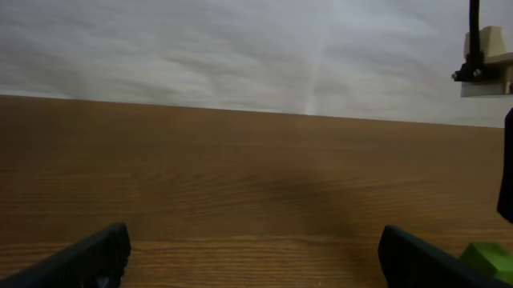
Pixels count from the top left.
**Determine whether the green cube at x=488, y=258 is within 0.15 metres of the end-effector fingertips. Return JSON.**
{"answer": false}

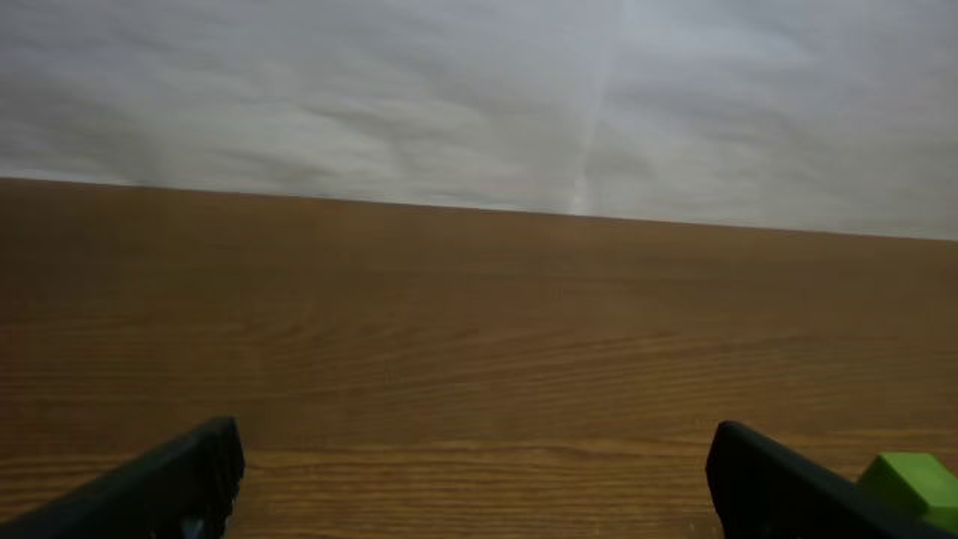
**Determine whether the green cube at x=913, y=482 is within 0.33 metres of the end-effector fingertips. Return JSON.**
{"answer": true}

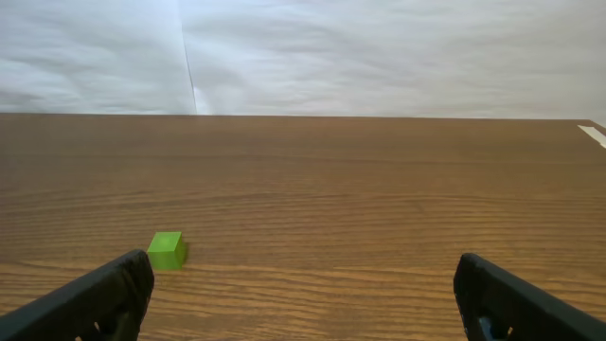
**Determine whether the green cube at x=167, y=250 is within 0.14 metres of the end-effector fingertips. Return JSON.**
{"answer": false}

